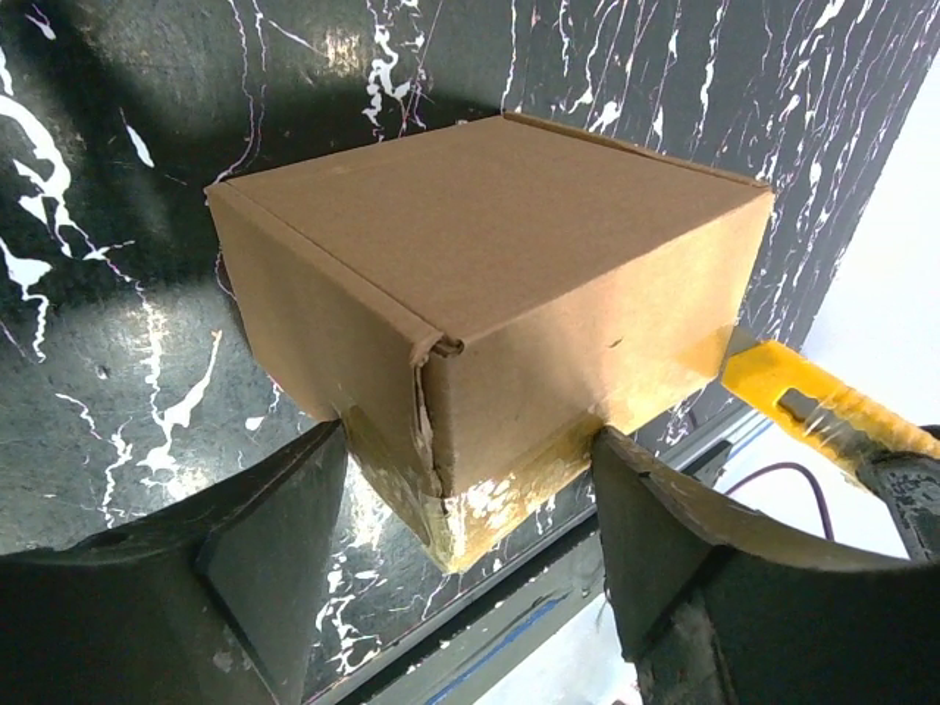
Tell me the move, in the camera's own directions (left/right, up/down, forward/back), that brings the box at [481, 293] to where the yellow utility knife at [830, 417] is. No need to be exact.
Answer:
Right 10cm / down 3cm / forward 5cm
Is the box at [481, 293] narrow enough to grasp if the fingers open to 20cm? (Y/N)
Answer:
Y
